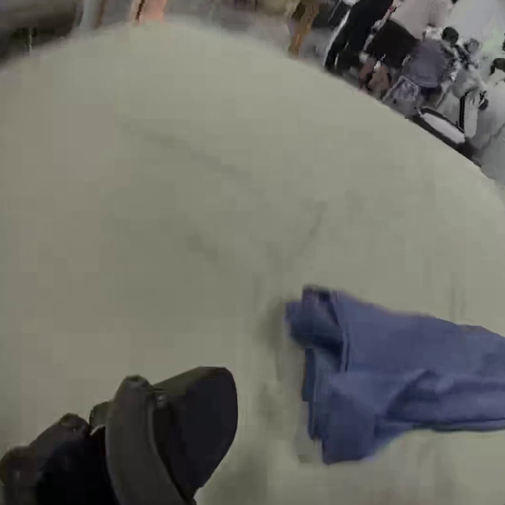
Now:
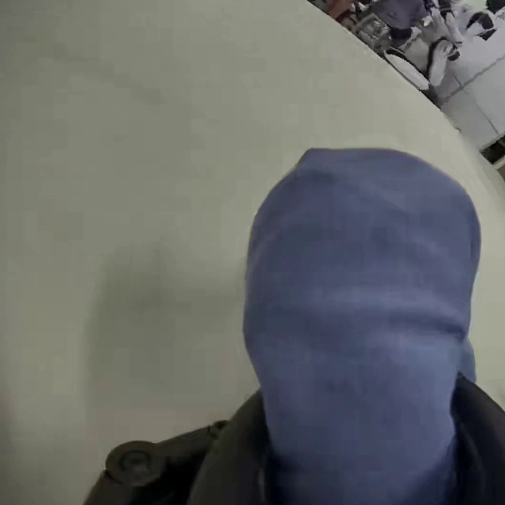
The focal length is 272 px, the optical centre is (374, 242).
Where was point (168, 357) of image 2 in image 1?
[256, 334]
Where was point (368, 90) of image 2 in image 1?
[398, 155]
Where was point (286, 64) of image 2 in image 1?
[328, 143]
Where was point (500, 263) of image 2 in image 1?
out of view
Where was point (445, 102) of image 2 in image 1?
[482, 152]
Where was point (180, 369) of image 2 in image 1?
[263, 341]
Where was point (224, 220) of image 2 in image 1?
[293, 257]
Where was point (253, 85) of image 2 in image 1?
[305, 164]
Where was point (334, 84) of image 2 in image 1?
[367, 155]
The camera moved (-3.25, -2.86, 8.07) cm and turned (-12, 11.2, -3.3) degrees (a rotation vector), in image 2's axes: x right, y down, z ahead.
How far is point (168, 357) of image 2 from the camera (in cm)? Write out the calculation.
Match in image 1: (256, 334)
Lens distortion: too large to triangulate
Depth ~ 9.6 cm
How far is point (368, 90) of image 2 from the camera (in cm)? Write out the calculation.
Match in image 1: (398, 155)
Lens distortion: too large to triangulate
Depth ~ 48.7 cm
